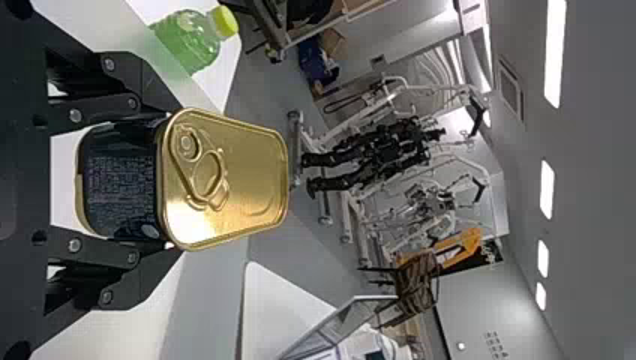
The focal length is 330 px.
Tell me the distance from the viewpoint to the point at (296, 182).
Answer: 2.99 metres
How far is the point at (317, 270) from me, looking through this camera?
Answer: 2.93 metres
Depth of the point at (176, 302) from the viewer?
Answer: 0.34 metres
How far is the point at (317, 270) to the point at (296, 182)?
Answer: 0.82 metres
Which would the camera see as farther away: the point at (270, 258) or the point at (291, 83)?
Answer: the point at (291, 83)
How far off is the point at (590, 158) from whoever took this picture?
Answer: 3.33 metres
Measure the straight-line distance from the point at (270, 258) to the point at (291, 83).
Answer: 2.37 metres
